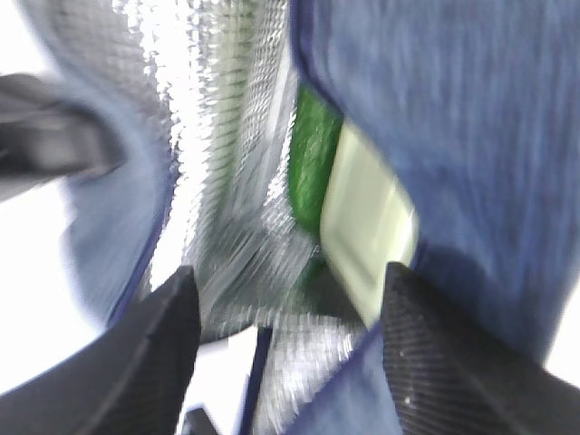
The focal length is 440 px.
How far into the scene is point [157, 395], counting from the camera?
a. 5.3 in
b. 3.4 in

b. 3.4 in

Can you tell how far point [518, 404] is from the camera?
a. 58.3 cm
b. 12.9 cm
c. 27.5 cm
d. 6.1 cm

d. 6.1 cm

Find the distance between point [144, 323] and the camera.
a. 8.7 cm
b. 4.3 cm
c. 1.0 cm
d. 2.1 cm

a. 8.7 cm

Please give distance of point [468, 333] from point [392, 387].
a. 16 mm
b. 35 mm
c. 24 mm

b. 35 mm

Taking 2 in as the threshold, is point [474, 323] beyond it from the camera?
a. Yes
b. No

a. Yes

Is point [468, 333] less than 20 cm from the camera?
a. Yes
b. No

a. Yes

